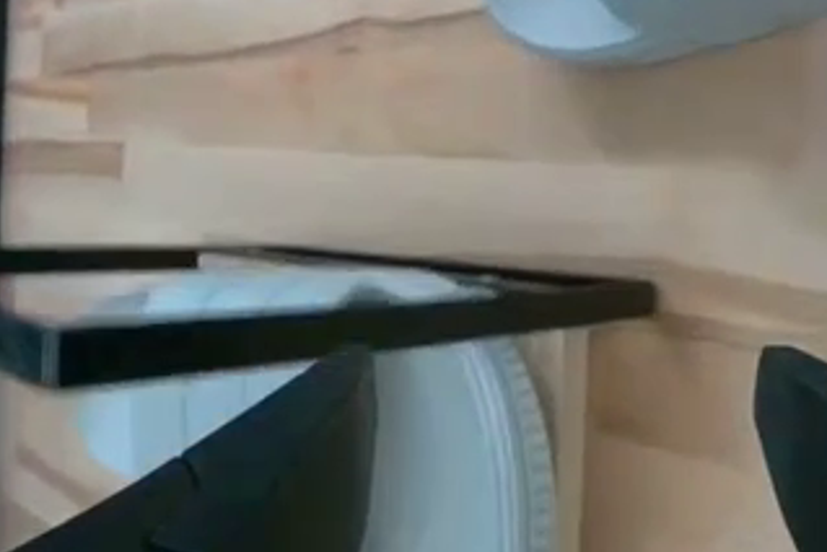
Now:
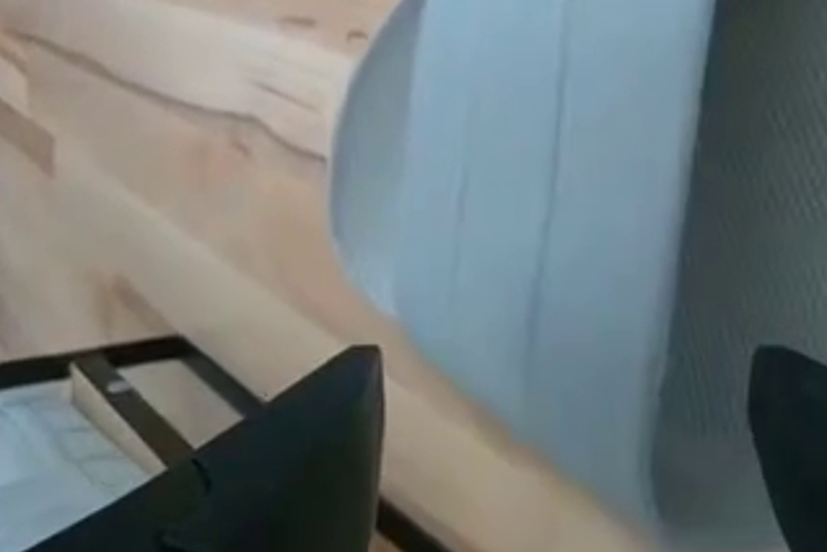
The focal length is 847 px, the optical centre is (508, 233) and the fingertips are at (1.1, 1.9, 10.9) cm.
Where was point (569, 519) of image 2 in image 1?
[702, 180]
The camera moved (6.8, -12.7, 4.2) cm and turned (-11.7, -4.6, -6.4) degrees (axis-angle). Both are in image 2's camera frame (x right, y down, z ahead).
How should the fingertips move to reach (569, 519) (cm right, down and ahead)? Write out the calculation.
In image 1: (702, 180)
Lens distortion: small
Corrected for the turn = (702, 180) rotated by (11.7, 4.6, 6.4) degrees = (798, 26)
Disparity in y = 26 - 519 = -493 px
Pixels from centre = 26 - 233 = -207 px
Depth = (focal length × move down - pixels from centre × move ahead) / disparity = (847 × (-12.7) - (-207) × 4.2) / (-493) = (-10756.9 - (-869.4)) / (-493) = -9887.5 / (-493) = 20.1 cm
Right of the camera = (x - centre x) × depth / focal length = (569 - 508) × 20.1 / 847 = 1.4 cm
Down from the camera = (y - centre y) × depth / focal length = (519 - 233) × 20.1 / 847 = 6.8 cm
From the fingertips = (right, down, depth) - fingertips = (1.4, 6.8, 20.1) - (1.1, 1.9, 10.9) = (0.3, 4.9, 9.2) cm
Between the fingers? no
